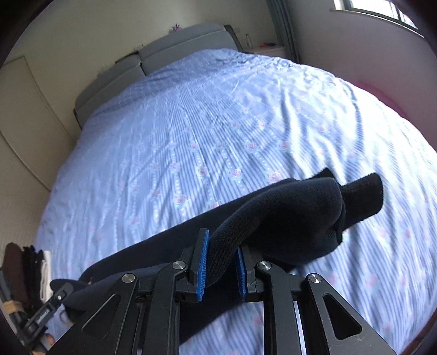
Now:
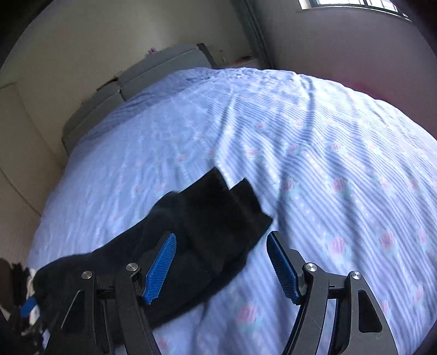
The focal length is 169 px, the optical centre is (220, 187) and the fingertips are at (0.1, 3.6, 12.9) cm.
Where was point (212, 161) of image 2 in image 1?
[288, 154]
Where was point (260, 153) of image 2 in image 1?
[328, 155]
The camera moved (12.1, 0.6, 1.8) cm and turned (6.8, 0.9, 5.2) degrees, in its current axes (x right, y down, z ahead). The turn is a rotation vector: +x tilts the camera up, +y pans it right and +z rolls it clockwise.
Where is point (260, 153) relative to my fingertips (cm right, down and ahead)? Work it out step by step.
Same point in image 1: (328, 155)
Lens distortion: too large to triangulate
Depth by eye ≈ 23.6 cm
Right of the camera ≈ 5.8 cm
Down from the camera ≈ -5.0 cm
Offset = (right, down, depth) − fingertips = (5.8, -5.0, 23.6) − (0.1, 3.6, 12.9) = (5.7, -8.6, 10.7) cm
Between the fingers? no
